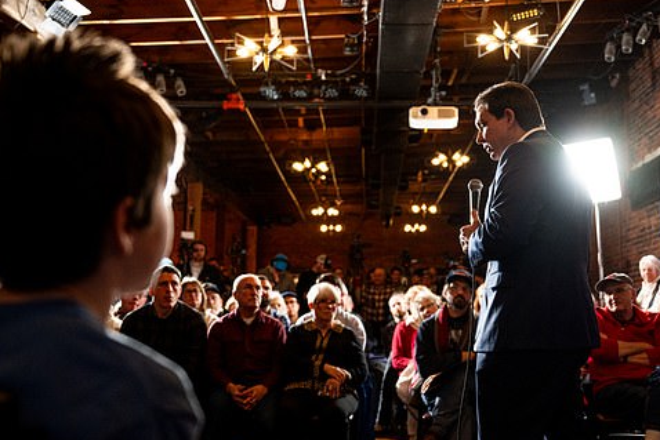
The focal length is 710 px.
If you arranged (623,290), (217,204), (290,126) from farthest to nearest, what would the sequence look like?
1. (217,204)
2. (290,126)
3. (623,290)

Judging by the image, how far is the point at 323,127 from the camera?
1135 cm

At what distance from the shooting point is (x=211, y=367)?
492 centimetres

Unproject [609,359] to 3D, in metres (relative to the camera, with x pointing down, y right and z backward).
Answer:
(0.89, 1.78, -4.48)

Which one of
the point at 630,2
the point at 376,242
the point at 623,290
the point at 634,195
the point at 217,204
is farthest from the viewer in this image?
the point at 376,242

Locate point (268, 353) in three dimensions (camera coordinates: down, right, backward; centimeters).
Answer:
(94, -43, -504)

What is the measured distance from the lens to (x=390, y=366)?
6514 millimetres

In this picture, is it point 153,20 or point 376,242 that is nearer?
point 153,20

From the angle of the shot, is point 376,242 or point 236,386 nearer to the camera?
point 236,386

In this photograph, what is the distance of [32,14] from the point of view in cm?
633

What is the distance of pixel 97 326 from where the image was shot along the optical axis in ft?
1.97

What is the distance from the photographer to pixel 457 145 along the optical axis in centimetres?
1269

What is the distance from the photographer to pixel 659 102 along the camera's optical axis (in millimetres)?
7842

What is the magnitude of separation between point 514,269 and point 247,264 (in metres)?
17.9

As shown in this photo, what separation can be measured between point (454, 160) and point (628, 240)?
175 inches

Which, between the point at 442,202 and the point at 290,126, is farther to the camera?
the point at 442,202

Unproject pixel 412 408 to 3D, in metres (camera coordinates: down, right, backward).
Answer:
(1.53, 0.67, -5.78)

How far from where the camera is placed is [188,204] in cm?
1344

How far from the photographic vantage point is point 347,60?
8.87m

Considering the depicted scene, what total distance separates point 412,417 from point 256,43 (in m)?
4.04

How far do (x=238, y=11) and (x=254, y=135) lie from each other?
5401mm

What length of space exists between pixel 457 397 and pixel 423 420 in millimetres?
726

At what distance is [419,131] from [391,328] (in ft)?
13.5
